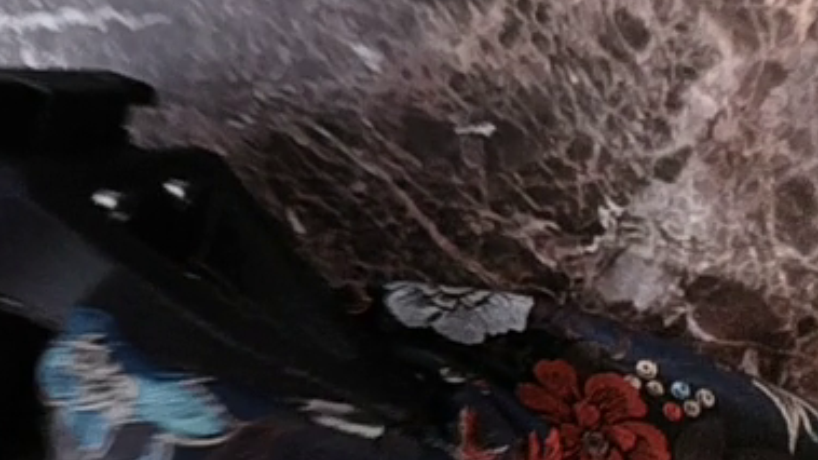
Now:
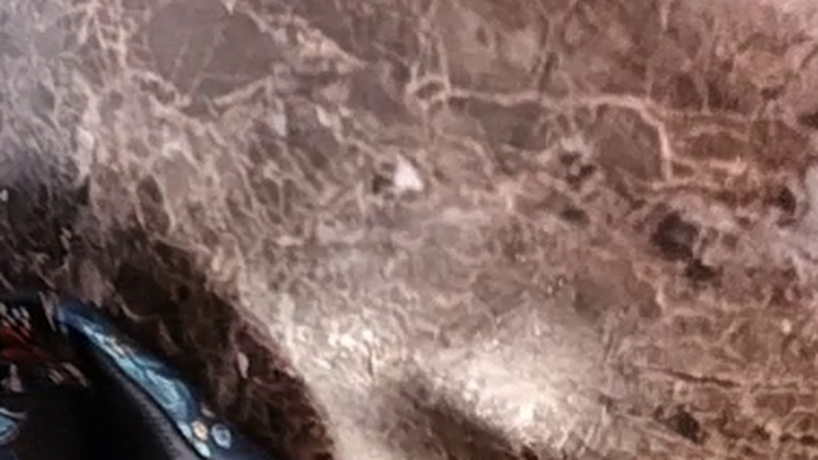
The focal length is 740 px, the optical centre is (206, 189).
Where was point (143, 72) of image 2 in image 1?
out of view
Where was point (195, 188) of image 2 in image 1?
out of view
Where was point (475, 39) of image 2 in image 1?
out of view
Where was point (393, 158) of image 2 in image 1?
out of view
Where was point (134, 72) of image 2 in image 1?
out of view
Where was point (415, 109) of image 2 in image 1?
out of view
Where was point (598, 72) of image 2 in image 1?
out of view
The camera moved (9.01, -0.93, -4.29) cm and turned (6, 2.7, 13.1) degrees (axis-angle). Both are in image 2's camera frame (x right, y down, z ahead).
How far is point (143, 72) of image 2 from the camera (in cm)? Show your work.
Match in image 1: out of view, so can't triangulate
Depth: about 12.7 cm
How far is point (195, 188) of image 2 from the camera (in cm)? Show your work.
Match in image 1: out of view, so can't triangulate
Depth: about 12.1 cm
